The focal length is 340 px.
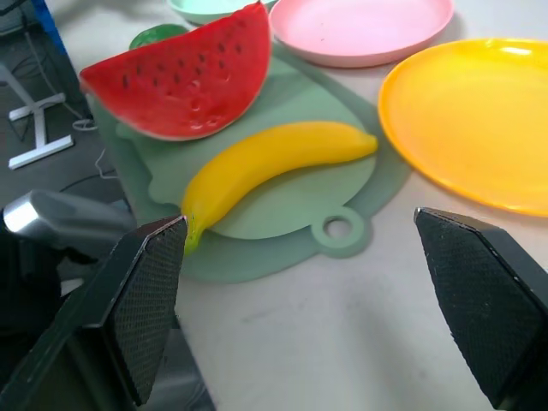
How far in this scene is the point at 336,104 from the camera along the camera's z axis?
300 mm

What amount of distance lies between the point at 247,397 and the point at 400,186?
6.46 inches

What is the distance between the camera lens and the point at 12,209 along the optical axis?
396 millimetres

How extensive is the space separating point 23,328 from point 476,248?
375 mm

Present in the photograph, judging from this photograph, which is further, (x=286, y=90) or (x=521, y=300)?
(x=286, y=90)

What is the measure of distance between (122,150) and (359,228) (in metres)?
0.220

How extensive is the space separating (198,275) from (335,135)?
5.25 inches

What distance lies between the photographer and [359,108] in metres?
0.294

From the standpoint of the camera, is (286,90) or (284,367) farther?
(286,90)

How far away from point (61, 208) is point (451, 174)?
0.449 metres

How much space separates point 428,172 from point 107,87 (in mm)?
232

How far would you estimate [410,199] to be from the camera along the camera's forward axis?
0.227m

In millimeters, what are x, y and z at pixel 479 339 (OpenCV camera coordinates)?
(45, 29, 71)

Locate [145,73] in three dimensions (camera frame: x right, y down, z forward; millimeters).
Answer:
(-94, -99, 255)

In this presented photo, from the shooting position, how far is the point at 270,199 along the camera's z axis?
24.2 centimetres

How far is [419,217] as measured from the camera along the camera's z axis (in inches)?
3.92

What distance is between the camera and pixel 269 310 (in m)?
0.197

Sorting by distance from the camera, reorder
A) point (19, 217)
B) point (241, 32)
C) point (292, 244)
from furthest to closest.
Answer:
point (19, 217), point (241, 32), point (292, 244)

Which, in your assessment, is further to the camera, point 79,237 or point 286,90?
point 79,237

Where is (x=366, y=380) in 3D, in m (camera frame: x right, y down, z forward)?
(0.048, 0.088, 0.166)

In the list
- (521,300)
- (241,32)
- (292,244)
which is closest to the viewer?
(521,300)

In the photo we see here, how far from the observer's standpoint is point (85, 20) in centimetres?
49.9

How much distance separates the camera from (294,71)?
0.341 m
